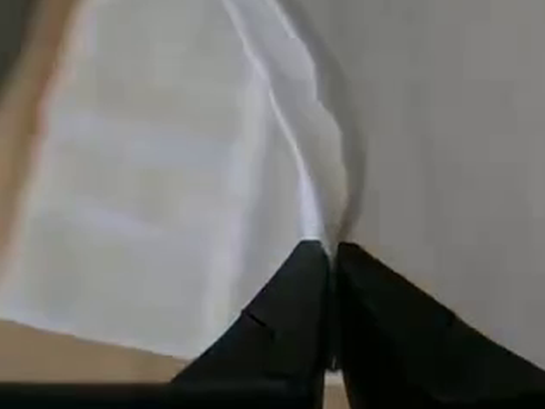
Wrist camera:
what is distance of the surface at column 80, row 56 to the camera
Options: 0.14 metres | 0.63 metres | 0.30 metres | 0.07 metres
0.30 metres
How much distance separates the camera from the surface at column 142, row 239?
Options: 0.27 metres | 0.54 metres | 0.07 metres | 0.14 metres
0.27 metres
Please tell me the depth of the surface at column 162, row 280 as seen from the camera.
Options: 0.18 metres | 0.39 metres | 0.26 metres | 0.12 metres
0.26 metres
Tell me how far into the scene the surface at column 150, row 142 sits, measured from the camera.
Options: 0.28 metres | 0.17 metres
0.28 metres
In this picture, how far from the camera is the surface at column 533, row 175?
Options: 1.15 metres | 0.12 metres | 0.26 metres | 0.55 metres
0.26 metres
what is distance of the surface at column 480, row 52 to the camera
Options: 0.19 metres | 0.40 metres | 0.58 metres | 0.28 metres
0.28 metres
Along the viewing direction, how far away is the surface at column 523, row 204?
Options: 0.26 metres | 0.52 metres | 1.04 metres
0.26 metres
